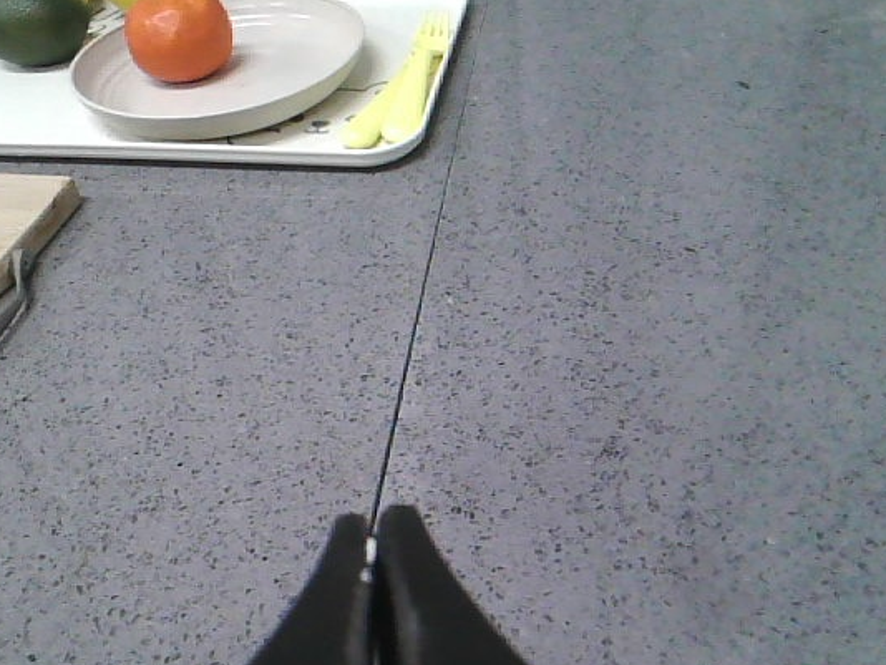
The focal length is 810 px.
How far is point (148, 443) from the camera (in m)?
0.338
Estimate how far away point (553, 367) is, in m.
0.346
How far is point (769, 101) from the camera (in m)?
0.490
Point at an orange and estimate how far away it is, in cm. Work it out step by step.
Location: (180, 29)
Endpoints: (133, 55), (226, 12)
Size in pixels = √((226 - 133)² + (55 - 12)²) = 102 px
True size ≈ 6.8 cm
Distance from the camera = focal length × true size / size in pixels = 810 × 6.8 / 102 = 54.0 cm
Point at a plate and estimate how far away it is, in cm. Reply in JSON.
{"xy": [297, 40], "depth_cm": 61.5}
